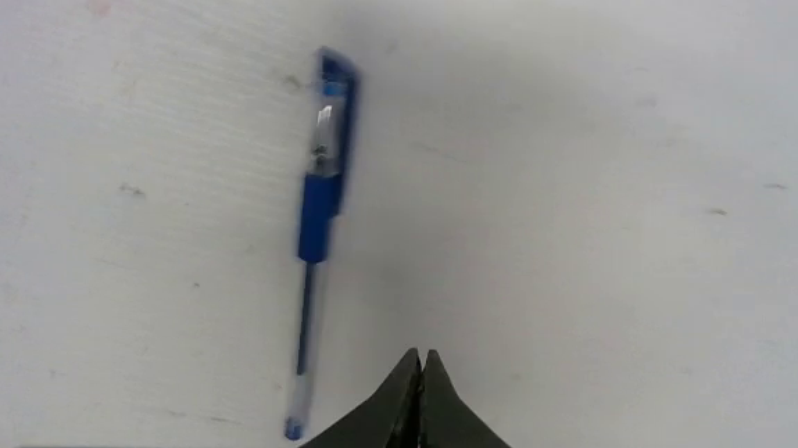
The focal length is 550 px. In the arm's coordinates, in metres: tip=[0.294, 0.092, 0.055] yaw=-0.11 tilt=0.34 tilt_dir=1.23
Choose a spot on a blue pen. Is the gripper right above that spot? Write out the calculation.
Blue pen: at (330, 140)
Going straight down, the gripper lands at: (415, 271)
Error right in the image ≈ -0.024 m
Error up in the image ≈ 0.049 m
Image right, in the arm's axes = (cos(yaw), sin(yaw)) = (cos(-0.11), sin(-0.11)) = (0.994, -0.110)
Image up, in the arm's axes = (-sin(yaw), cos(yaw)) = (0.110, 0.994)
Move = error right × image right + error up × image up = -0.024 × (0.994, -0.110) + 0.049 × (0.110, 0.994) = (-0.018, 0.051) m
Target = tip + move = (0.294, 0.092) + (-0.018, 0.051) = (0.276, 0.143) m
Distance to move = √((-0.018)² + 0.051²) = 0.054 m
Lined up (within 0.02 m)? 0.054 ≥ 0.02, so no
